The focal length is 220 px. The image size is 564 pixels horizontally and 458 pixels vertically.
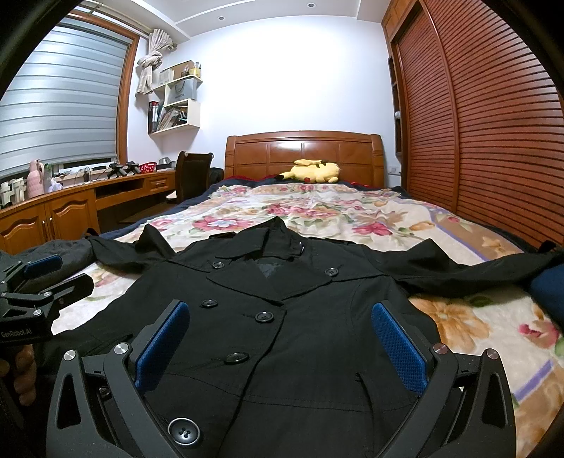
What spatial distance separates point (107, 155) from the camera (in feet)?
4.39

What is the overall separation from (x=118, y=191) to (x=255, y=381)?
1.55m

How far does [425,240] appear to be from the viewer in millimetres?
330

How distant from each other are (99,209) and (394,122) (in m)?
2.33

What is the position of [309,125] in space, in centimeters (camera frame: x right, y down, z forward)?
(22.7, -101.8, 177.0)

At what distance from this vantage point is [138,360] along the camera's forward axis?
62 mm

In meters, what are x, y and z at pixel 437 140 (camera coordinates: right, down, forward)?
(0.847, -0.564, 0.935)

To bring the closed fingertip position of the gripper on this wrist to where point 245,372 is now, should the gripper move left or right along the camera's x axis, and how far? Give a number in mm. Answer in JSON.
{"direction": "left", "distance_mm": 32}

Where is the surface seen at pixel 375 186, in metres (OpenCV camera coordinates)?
(0.770, -0.462, 1.734)

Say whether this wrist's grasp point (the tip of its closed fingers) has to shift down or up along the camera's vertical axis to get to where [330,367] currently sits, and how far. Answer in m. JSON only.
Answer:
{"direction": "down", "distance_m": 0.069}

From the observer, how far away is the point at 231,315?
0.24 meters

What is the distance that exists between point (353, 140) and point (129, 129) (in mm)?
2017

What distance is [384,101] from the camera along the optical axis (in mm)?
1595

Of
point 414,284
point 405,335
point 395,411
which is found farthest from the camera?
point 414,284

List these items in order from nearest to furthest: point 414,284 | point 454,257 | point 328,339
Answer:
point 328,339
point 414,284
point 454,257

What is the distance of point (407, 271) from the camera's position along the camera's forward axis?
1.034ft

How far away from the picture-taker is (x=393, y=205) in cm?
90.6

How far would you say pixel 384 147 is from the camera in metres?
1.74

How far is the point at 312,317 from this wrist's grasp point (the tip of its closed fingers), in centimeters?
12.1

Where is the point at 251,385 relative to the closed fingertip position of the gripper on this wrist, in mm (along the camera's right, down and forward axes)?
(-26, 73, 18)

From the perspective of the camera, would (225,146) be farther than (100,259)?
Yes

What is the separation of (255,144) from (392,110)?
129.8 cm

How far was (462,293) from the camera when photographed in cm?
25.5

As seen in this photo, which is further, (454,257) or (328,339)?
(454,257)

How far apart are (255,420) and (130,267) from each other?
14.02 inches

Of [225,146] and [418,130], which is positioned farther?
[225,146]

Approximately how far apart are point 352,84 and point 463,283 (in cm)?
202.8
